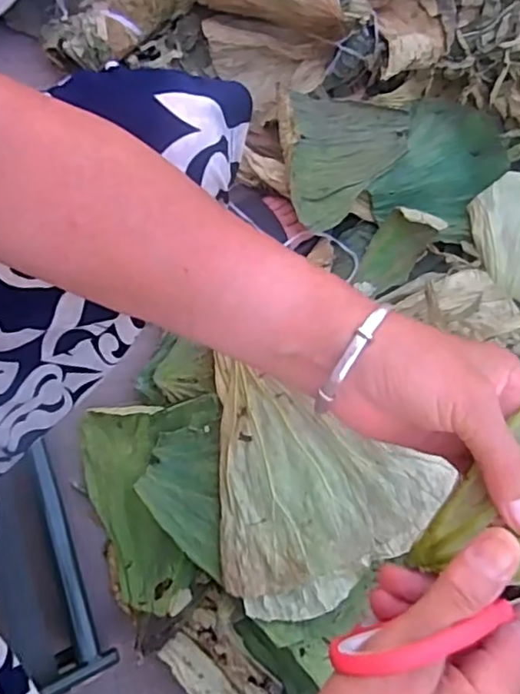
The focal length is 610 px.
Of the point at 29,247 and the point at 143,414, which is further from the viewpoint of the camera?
the point at 143,414

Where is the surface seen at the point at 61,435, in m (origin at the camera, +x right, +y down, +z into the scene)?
(-0.232, 0.101, 0.768)

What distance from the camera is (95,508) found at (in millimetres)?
760

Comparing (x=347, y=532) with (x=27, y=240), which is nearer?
(x=27, y=240)

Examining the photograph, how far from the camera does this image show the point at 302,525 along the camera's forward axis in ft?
2.151

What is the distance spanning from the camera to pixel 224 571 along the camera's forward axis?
0.659m

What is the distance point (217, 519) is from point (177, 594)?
0.302 feet

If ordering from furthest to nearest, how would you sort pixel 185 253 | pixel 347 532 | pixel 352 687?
1. pixel 347 532
2. pixel 185 253
3. pixel 352 687

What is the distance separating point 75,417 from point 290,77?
534mm

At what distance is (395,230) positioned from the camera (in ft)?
2.500

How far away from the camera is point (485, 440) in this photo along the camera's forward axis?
0.265 meters

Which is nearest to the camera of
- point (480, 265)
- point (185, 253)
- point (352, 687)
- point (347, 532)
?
point (352, 687)

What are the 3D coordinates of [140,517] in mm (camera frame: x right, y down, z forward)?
(-132, 190, 735)

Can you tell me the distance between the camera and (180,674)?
2.215 ft

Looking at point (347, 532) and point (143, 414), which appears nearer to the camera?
point (347, 532)

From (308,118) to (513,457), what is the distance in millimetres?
647

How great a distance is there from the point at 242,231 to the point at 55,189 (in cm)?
8.5

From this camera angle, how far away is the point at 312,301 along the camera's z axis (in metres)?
0.285

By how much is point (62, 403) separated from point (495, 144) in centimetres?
61.7

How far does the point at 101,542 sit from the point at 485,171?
66.2 centimetres

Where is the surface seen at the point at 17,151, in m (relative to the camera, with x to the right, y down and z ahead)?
(-0.107, -0.087, 0.274)

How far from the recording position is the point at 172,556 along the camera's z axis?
70.9 centimetres

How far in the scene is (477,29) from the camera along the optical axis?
2.532ft
